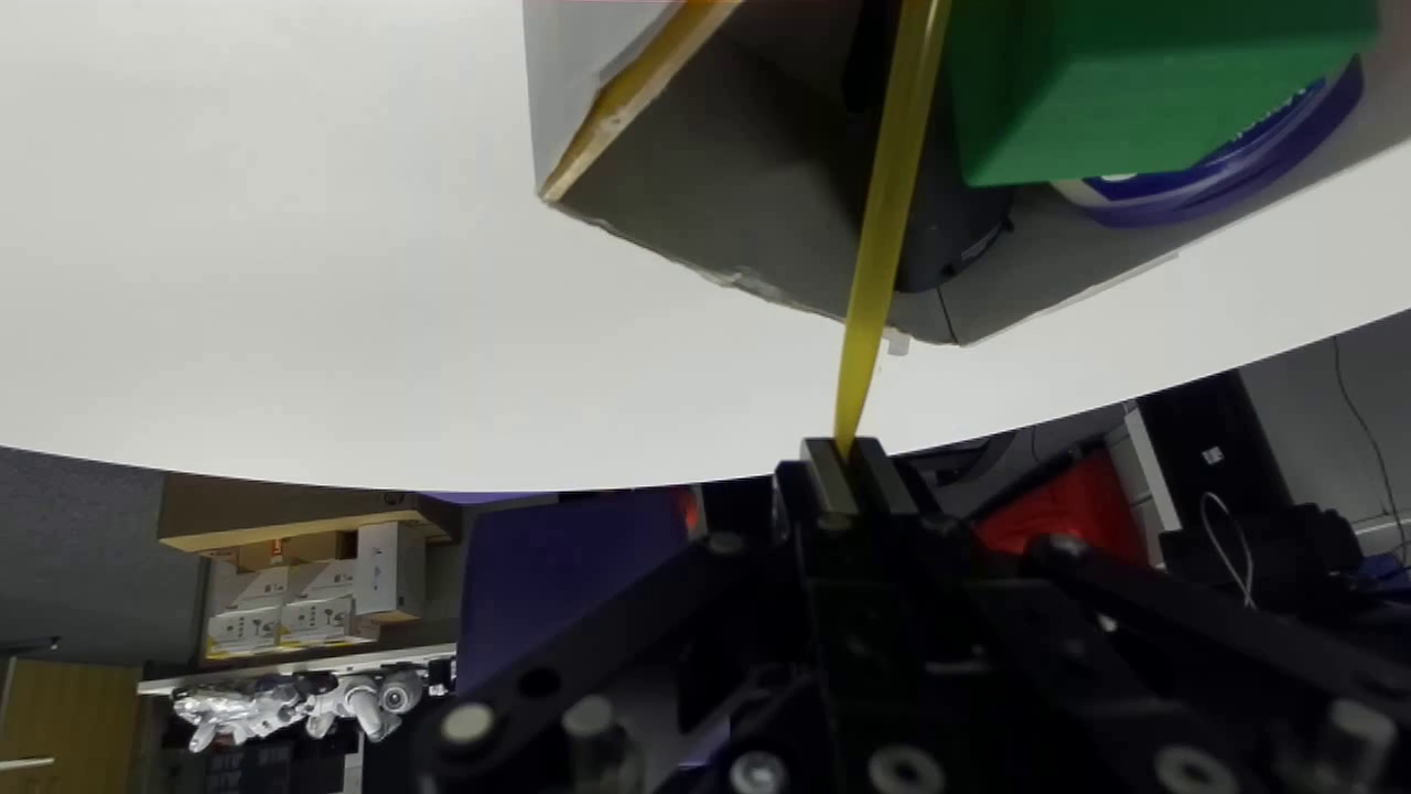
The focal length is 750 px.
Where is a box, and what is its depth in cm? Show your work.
Position in the image: (389, 542)
Endpoints: (389, 621), (392, 522)
Span in pixels = sqrt((392 - 389)^2 + (621 - 522)^2) = 99 px
Actual span: about 24.0 cm
Depth = focal length * actual span / span in pixels = 750 * 24.0 / 99 = 181.8 cm
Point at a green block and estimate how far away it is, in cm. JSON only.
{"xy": [1109, 86], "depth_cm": 12.4}
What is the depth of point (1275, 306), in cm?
52.7
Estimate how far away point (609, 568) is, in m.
1.346
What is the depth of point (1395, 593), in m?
1.331
